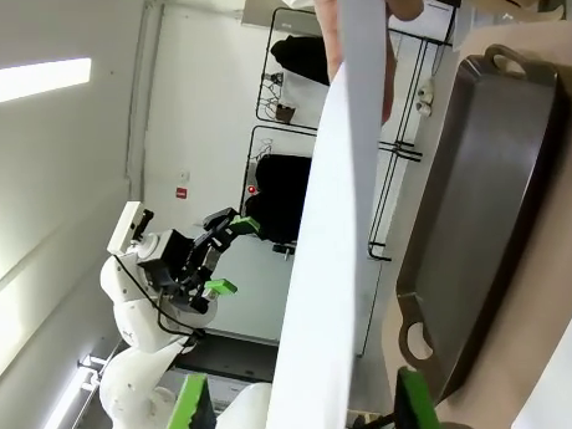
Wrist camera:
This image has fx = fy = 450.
Input: Is it the case that the spot at (254, 223) is closer to the camera than the spot at (175, 37)?
1. No 2. Yes
Output: 2. Yes
Input: What's the straight distance from the spot at (32, 42) over to the spot at (175, 37)?
1. 195 cm 2. 97 cm
Output: 1. 195 cm
Input: Camera-wise, the spot at (389, 258) or the spot at (473, 423), which is closer?
1. the spot at (473, 423) 2. the spot at (389, 258)
Output: 1. the spot at (473, 423)
Input: Who is nearer to the camera, the spot at (440, 383) or the spot at (32, 42)?
1. the spot at (32, 42) 2. the spot at (440, 383)
Output: 2. the spot at (440, 383)
Input: How far away does the spot at (14, 260) sit from the point where this was shot?
1. 74 cm 2. 255 cm 3. 137 cm 4. 475 cm
Output: 2. 255 cm
